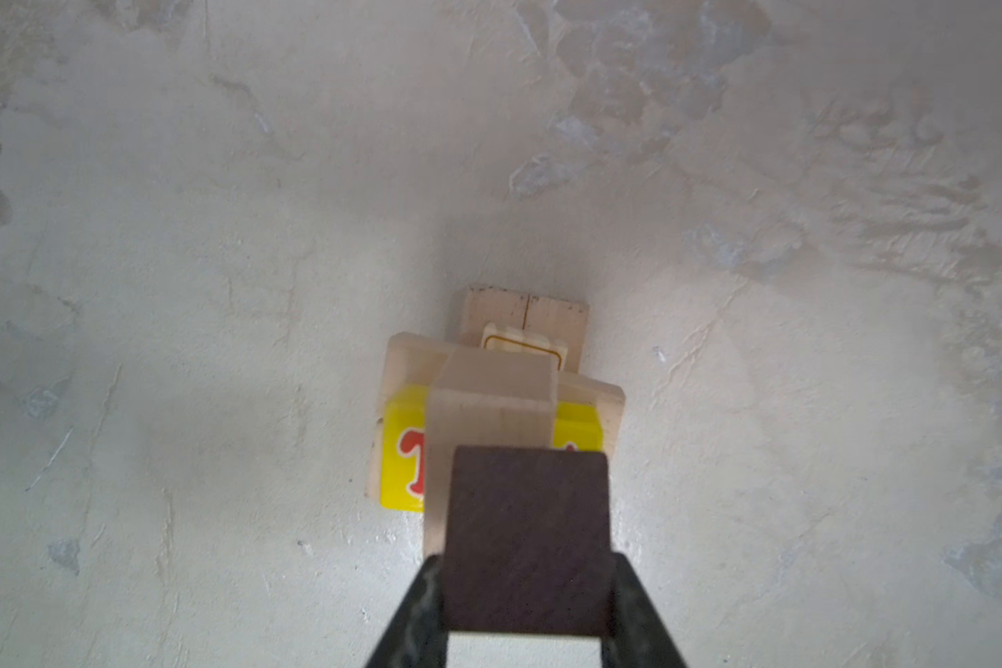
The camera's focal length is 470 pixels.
(1) How wide is the dark brown cube where the fingers would close on it? No need to be exact.
Solution: 3 cm
(2) depth from camera for the dark brown cube
No need to be exact.
Solution: 8 cm
